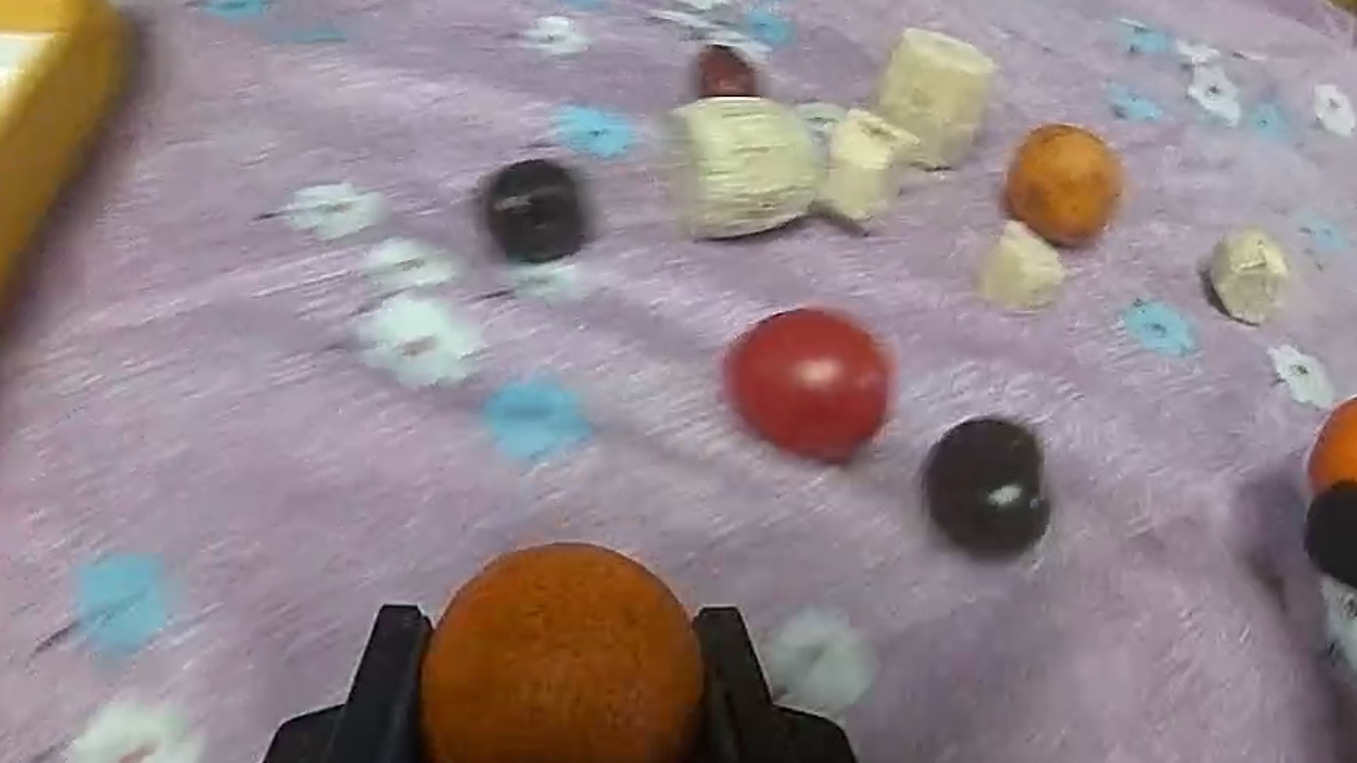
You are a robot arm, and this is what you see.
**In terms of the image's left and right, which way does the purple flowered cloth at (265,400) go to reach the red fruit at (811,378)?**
right

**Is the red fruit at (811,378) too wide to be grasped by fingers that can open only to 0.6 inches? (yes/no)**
Yes.

